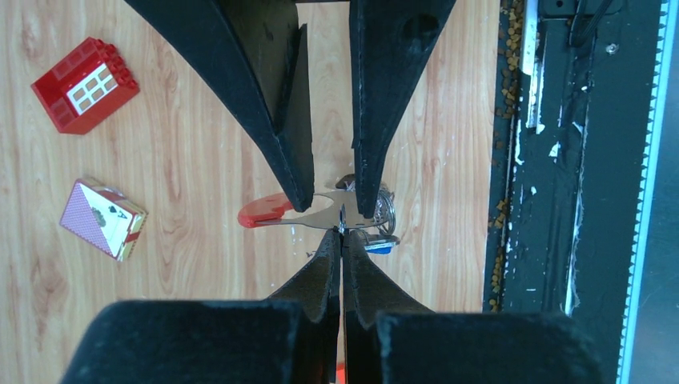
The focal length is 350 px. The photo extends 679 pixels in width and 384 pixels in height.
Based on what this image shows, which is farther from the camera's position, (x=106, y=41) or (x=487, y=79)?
(x=106, y=41)

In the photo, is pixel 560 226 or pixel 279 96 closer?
pixel 279 96

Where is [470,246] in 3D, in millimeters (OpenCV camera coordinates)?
(133, 55, 367)

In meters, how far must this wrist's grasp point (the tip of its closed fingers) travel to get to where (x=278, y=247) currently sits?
0.268

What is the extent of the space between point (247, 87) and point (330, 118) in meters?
0.298

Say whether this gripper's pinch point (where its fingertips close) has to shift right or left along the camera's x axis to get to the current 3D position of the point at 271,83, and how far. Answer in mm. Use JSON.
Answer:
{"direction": "left", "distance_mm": 19}

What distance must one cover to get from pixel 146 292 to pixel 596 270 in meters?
0.517

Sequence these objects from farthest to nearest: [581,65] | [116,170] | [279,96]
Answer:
[116,170] > [581,65] > [279,96]

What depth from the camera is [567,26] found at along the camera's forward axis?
0.332 metres

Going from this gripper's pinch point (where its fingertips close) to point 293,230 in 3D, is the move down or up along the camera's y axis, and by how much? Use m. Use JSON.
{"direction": "down", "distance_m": 0.023}

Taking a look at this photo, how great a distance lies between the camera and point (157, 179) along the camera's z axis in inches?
16.44

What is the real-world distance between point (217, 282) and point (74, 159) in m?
0.240

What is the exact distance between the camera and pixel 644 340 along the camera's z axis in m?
0.347

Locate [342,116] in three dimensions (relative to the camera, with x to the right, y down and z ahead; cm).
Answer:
(-0.4, -8.5, 37.5)

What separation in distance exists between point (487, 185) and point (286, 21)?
30.2 centimetres

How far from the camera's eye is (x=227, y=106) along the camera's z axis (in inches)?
3.61

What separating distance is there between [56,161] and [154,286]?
20.4 centimetres

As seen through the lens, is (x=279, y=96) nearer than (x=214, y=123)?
Yes

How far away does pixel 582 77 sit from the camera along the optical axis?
333 millimetres

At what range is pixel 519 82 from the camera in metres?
0.348

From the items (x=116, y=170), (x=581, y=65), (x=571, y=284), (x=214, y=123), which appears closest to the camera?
(x=581, y=65)

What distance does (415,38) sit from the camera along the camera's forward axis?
7.3cm

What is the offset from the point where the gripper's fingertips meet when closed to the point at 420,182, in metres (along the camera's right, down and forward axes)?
(0.081, -0.032, 0.220)

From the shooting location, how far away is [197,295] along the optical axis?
425 mm

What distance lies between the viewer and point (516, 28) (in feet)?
1.147

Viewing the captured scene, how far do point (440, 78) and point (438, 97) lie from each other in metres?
0.019

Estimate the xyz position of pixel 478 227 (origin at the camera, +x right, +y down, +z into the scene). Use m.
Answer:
(0.140, 0.034, 0.364)
